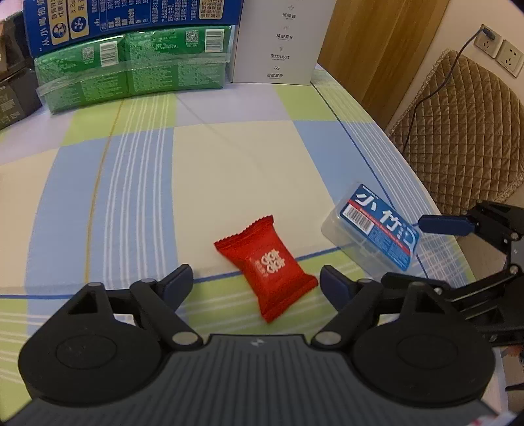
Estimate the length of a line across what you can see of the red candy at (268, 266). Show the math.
Actual size ≈ 6.1 cm
Edge pixels: (244, 230), (292, 303)
Apparent size = sqrt((292 - 244)^2 + (303 - 230)^2) = 87 px
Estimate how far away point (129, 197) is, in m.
0.190
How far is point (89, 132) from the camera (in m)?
0.226
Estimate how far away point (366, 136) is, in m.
0.303
